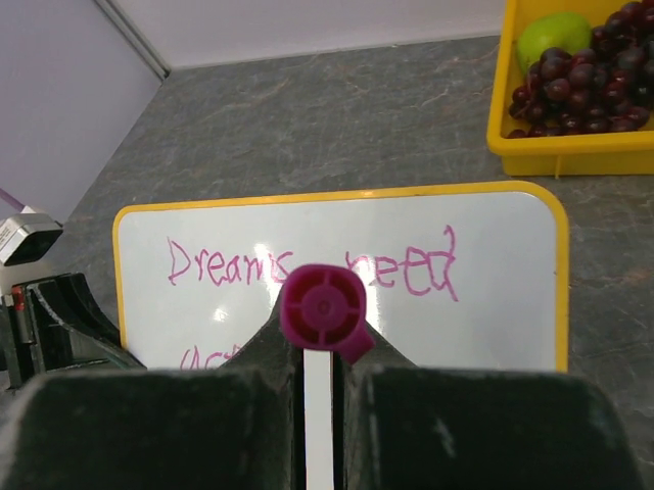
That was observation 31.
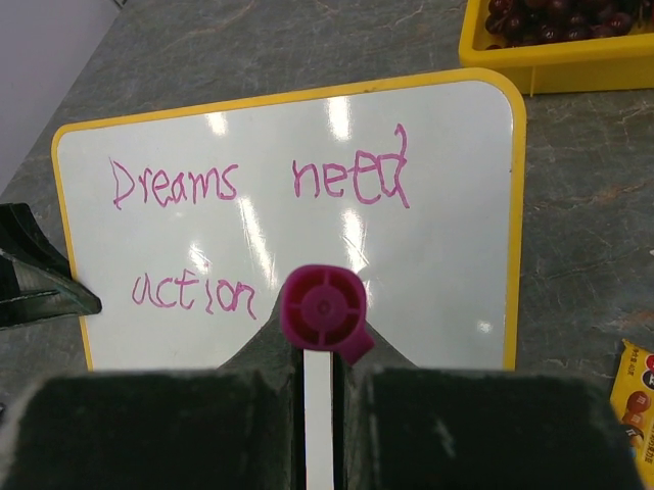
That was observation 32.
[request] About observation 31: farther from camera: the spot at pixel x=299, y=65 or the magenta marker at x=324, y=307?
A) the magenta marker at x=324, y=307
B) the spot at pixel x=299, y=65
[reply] B
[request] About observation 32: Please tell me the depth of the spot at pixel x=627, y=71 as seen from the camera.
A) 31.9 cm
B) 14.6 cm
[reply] A
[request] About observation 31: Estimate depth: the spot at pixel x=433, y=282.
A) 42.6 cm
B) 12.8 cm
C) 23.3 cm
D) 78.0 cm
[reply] C
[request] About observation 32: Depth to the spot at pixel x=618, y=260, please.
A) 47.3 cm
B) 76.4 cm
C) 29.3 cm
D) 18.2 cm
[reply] C
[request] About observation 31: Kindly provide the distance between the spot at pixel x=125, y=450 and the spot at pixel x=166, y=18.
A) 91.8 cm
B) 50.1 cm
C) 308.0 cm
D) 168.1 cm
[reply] A
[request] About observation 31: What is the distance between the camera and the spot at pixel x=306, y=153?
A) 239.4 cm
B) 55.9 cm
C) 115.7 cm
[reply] B
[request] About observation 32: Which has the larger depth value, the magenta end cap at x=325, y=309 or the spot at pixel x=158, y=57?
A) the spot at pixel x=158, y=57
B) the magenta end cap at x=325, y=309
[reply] A
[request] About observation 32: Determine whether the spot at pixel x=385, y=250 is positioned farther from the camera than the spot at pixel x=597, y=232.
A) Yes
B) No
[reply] B
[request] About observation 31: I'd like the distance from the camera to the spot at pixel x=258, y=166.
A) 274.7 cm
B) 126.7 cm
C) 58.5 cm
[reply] C
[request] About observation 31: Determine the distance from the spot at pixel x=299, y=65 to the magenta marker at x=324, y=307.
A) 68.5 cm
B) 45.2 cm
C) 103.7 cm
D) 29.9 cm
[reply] A
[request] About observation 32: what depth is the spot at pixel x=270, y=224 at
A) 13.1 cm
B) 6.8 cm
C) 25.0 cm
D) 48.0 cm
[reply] C
